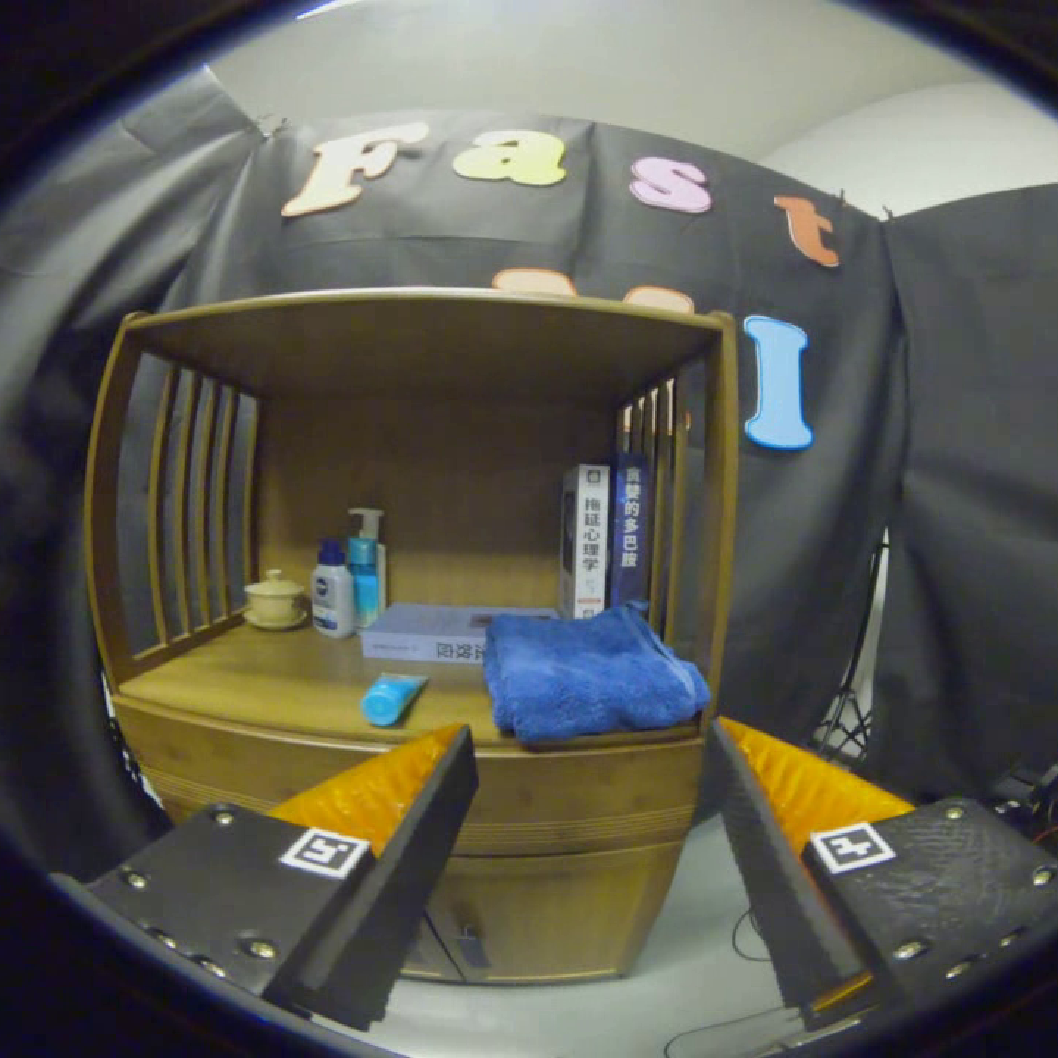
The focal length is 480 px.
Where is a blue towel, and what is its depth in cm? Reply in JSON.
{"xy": [589, 678], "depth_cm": 34.4}
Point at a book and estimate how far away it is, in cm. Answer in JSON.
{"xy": [582, 487], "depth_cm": 51.8}
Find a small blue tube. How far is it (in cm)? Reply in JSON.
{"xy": [393, 692], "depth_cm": 34.4}
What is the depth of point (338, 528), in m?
0.621
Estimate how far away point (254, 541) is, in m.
0.578
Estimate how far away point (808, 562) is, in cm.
87.1
